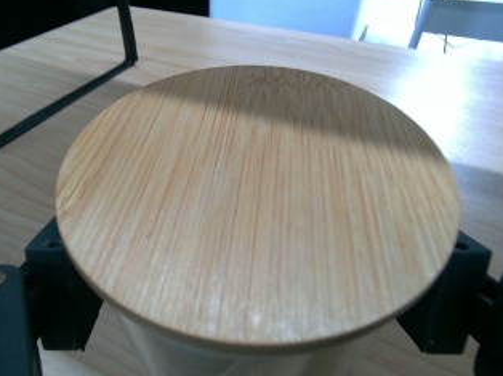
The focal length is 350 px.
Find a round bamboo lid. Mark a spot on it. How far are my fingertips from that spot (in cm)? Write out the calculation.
Where the fingertips would meet: pixel (233, 203), depth ≈ 11.2 cm
Round bamboo lid: pixel (258, 202), depth ≈ 7.0 cm
Forward = object depth - fingertip depth = 7.0 - 11.2 = -4.2 cm
Right of the fingertips ≈ 0.2 cm
Down from the fingertips ≈ -0.3 cm
Straight-line distance = sqrt(forward^2 + right^2 + down^2) = sqrt((-4.2)^2 + 0.2^2 + (-0.3)^2) = 4.2 cm
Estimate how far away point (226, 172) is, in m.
0.08
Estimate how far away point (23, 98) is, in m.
0.32
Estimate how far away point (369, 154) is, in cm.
8.1
